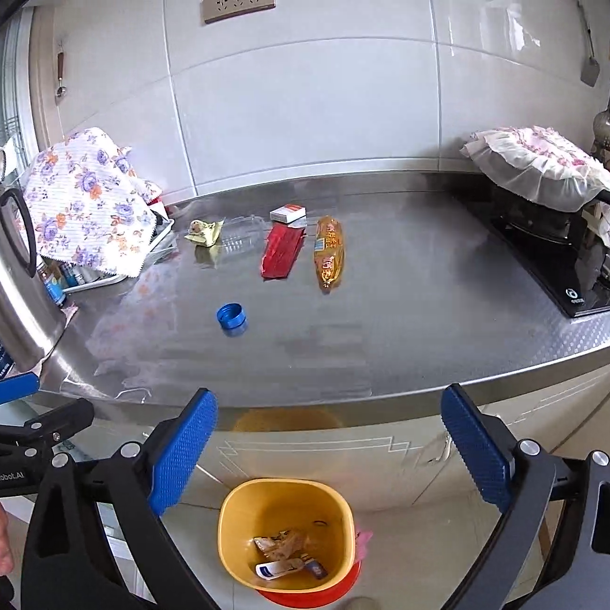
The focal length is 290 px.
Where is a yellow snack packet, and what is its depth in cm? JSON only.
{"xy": [330, 244], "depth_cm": 40.8}
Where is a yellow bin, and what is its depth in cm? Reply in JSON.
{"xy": [262, 507], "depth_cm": 50.4}
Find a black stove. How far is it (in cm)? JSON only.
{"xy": [570, 274], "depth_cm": 32.4}
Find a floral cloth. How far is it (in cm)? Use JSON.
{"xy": [103, 225], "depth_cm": 41.7}
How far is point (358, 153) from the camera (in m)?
0.574
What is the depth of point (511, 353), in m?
0.245
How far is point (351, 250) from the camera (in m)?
0.419
